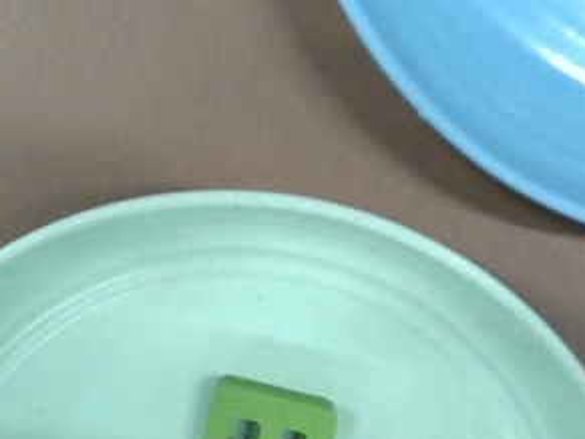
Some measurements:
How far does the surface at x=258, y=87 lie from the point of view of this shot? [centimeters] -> 19 cm
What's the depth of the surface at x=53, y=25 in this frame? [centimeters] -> 19 cm
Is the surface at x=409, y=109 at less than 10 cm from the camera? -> no
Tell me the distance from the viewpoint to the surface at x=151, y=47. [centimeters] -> 19 cm
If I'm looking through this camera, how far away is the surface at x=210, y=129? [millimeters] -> 193 mm
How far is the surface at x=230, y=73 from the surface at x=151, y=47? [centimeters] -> 2 cm
